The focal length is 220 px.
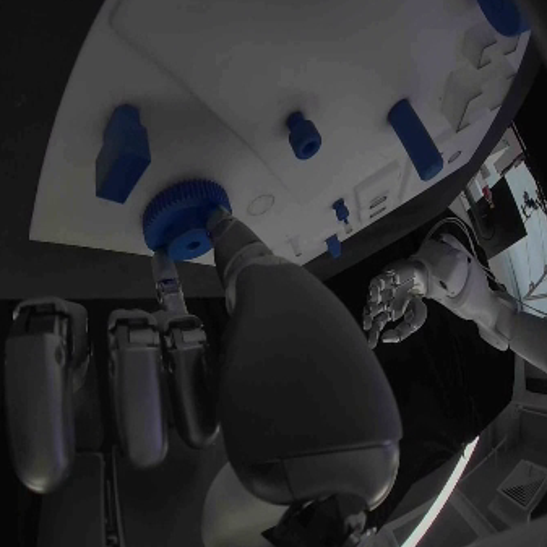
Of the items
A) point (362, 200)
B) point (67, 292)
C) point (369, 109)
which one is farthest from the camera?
point (362, 200)

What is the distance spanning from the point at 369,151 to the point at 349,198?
0.317 ft

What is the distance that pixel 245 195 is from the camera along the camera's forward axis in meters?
0.15

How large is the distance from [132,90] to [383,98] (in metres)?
0.12

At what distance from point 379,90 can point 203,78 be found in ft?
0.30

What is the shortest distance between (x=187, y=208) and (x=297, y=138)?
6.7 centimetres

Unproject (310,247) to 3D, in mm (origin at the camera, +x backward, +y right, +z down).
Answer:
(-348, 60, -33)

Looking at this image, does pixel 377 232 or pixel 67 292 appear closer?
pixel 67 292

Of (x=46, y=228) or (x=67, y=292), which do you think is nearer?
(x=46, y=228)

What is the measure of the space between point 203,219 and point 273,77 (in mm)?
75

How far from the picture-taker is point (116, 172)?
2.21 inches

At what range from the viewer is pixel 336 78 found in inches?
3.35

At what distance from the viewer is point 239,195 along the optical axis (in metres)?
0.15

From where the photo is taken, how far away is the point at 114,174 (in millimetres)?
56

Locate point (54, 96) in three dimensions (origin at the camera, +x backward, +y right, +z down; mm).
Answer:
(-44, -79, -58)

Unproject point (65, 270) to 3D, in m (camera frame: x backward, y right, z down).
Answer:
(-0.118, -0.159, -0.004)

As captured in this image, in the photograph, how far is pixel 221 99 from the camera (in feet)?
0.24

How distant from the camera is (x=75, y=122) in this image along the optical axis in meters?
0.05

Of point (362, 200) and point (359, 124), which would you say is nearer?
point (359, 124)

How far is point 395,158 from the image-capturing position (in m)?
0.20

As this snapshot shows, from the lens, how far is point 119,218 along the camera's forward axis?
4.30 inches

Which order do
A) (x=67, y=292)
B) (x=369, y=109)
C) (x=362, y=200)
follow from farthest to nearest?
(x=362, y=200)
(x=67, y=292)
(x=369, y=109)

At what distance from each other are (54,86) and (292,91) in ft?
0.32
